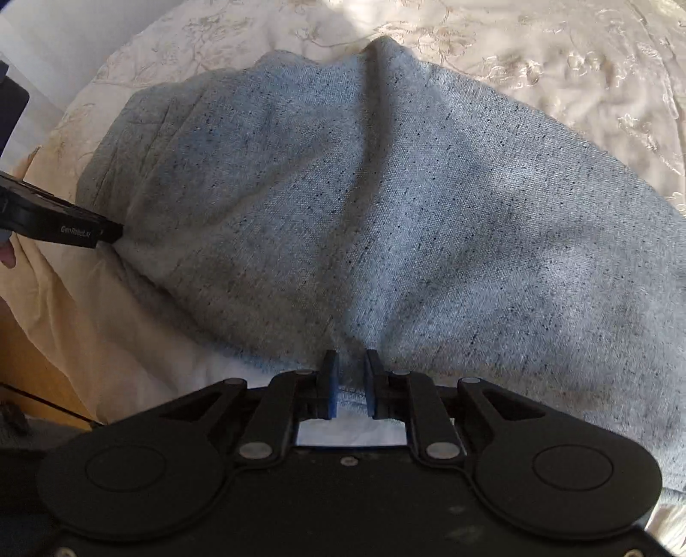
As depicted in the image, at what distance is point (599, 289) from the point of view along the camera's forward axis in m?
0.14

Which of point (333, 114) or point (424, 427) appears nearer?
point (424, 427)

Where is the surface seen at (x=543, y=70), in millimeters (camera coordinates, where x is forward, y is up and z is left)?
(206, 193, -176)

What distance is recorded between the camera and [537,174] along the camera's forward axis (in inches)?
6.38

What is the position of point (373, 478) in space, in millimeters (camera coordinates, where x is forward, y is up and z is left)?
(50, -36, -4)

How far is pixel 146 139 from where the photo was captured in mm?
210

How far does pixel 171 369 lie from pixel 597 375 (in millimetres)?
252

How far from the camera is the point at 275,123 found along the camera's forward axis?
0.593 ft

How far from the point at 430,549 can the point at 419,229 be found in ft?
0.43

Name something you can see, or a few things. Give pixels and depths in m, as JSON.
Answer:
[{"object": "pants", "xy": [364, 205], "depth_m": 0.149}]

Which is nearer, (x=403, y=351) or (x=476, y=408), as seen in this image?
(x=476, y=408)

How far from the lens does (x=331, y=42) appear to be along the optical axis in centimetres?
23.9

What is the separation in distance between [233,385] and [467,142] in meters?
0.17

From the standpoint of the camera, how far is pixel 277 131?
17.7 cm

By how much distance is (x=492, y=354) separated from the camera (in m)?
0.13

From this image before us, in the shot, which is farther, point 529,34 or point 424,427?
point 529,34

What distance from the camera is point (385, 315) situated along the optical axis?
14.1cm

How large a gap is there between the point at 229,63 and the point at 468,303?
0.32m
